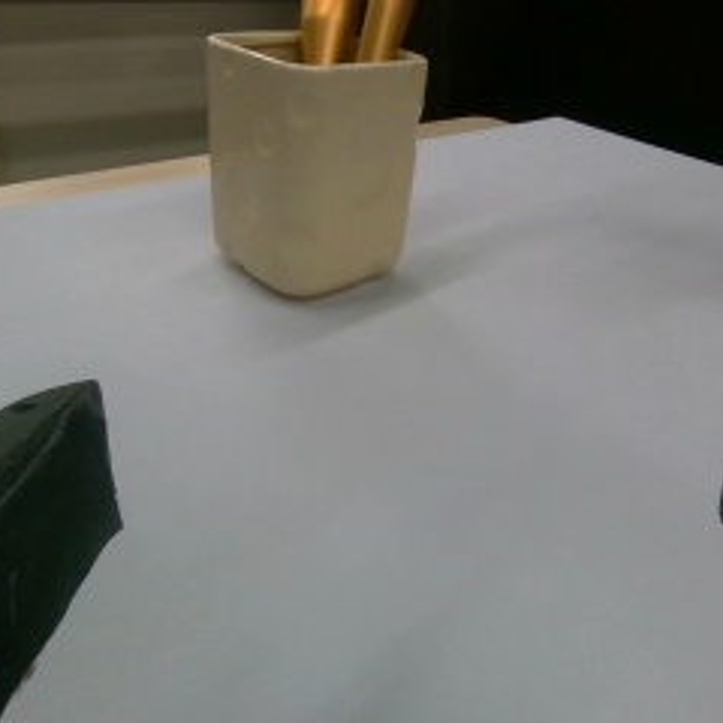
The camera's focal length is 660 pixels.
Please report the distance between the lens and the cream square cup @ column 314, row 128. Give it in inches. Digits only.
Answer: 10.6
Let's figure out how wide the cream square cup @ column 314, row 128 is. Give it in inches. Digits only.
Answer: 3.8
